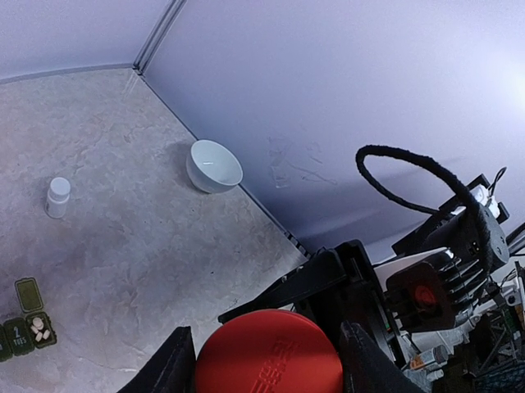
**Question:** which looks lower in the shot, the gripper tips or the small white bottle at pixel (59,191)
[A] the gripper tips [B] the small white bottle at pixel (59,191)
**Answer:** A

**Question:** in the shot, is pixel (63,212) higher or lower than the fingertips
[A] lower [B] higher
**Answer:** B

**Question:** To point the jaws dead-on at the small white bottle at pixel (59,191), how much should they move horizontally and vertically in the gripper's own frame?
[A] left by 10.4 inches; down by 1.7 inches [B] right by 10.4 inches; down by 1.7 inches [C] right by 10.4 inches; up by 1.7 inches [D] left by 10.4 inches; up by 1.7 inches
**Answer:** A

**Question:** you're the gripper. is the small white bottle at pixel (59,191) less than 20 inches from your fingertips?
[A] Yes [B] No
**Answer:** A

